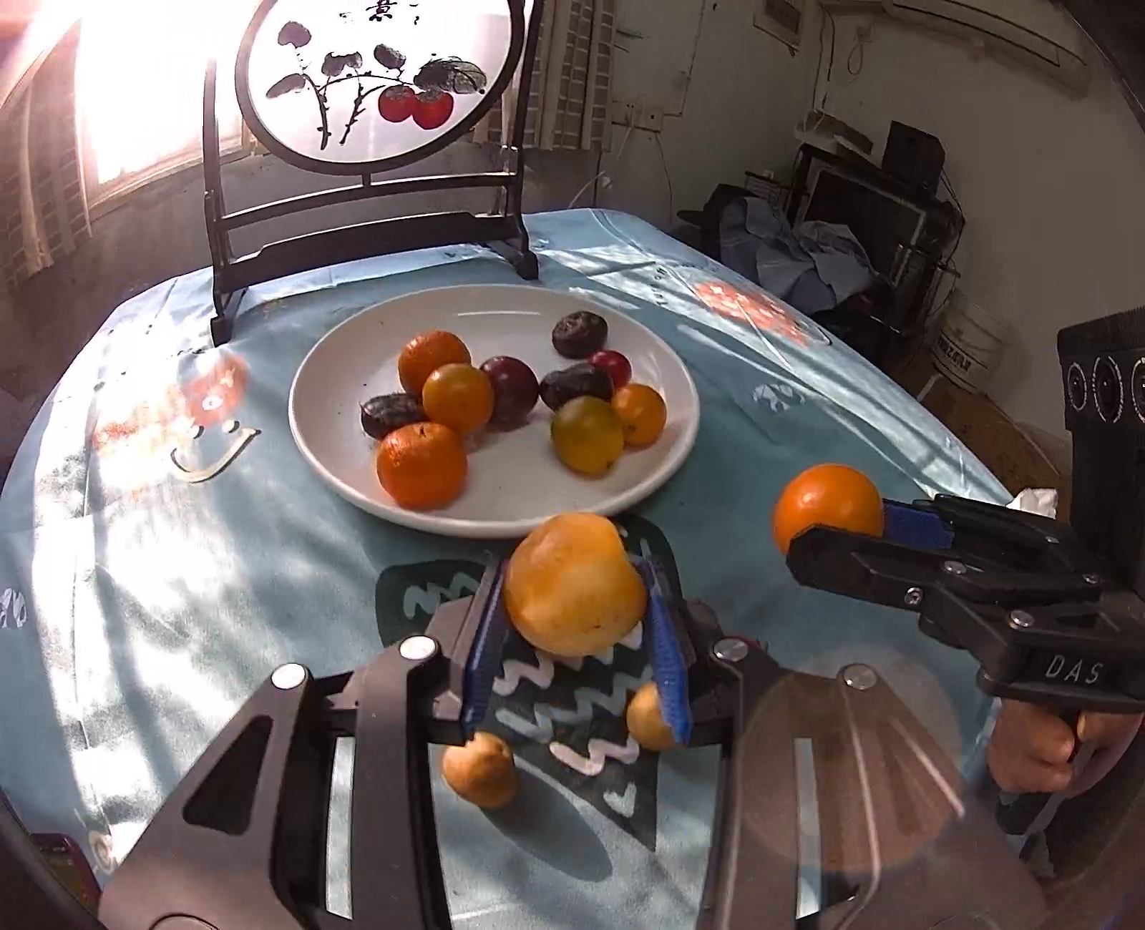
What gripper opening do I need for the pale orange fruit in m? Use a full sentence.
The pale orange fruit is approximately 0.03 m in width.
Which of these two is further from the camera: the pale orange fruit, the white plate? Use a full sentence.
Of the pale orange fruit and the white plate, the camera is farther from the white plate.
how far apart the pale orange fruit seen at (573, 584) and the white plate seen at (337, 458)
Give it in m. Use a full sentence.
The direct distance between the pale orange fruit and the white plate works out to 0.17 m.
